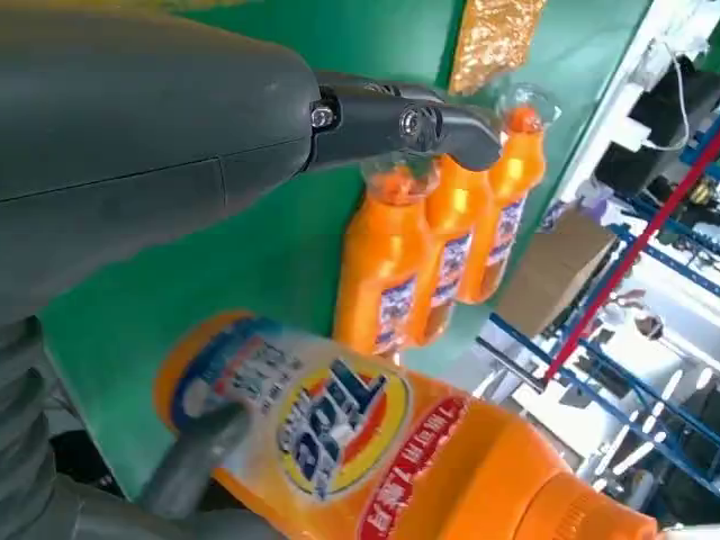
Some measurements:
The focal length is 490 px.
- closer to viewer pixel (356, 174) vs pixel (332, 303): pixel (356, 174)
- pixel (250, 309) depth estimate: 41.4 centimeters
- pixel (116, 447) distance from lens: 38.6 centimeters
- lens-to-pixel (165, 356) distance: 36.6 centimeters
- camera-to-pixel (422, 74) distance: 39.4 centimeters
